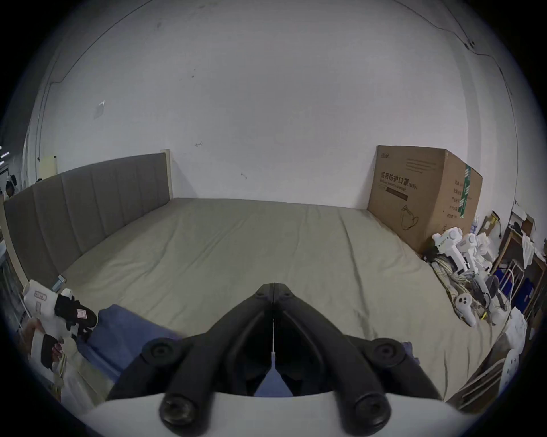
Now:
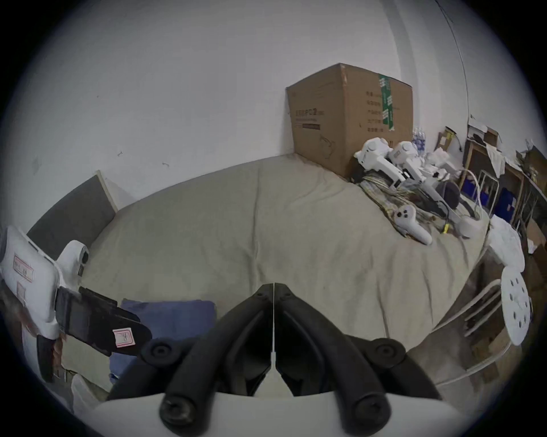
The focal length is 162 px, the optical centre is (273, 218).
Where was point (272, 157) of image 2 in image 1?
[348, 208]
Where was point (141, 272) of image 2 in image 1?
[222, 299]
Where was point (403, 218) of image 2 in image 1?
[462, 304]
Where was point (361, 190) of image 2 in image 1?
[433, 271]
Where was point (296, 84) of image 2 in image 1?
[391, 147]
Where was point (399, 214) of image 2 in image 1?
[460, 300]
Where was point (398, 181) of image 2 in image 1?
[462, 270]
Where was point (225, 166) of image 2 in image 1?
[301, 202]
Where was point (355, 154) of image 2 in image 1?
[433, 236]
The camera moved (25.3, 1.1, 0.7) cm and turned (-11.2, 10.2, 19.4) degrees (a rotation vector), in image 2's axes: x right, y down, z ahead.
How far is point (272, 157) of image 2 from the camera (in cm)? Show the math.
In image 1: (348, 208)
Lens distortion: too large to triangulate
Depth ~ 108.4 cm
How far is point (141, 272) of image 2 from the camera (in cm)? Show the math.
In image 1: (222, 299)
Lens distortion: too large to triangulate
Depth ~ 34.2 cm
